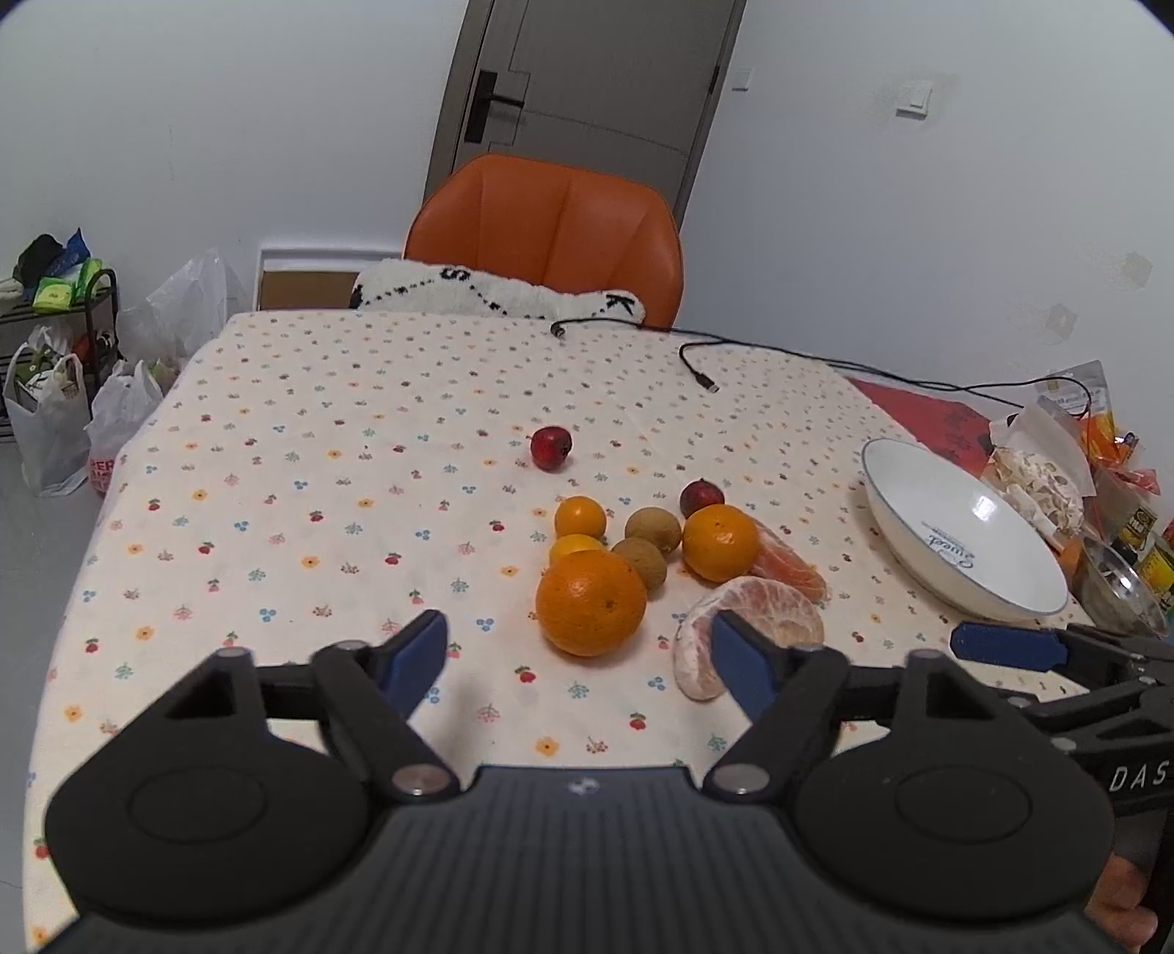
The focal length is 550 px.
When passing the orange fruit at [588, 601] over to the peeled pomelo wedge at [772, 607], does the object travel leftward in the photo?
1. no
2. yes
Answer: 1
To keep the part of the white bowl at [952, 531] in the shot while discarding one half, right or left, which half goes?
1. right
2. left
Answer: 2
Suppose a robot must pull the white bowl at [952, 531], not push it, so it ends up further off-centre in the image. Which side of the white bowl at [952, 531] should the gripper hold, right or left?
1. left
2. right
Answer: 2
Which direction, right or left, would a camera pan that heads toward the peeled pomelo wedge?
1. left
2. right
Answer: 2
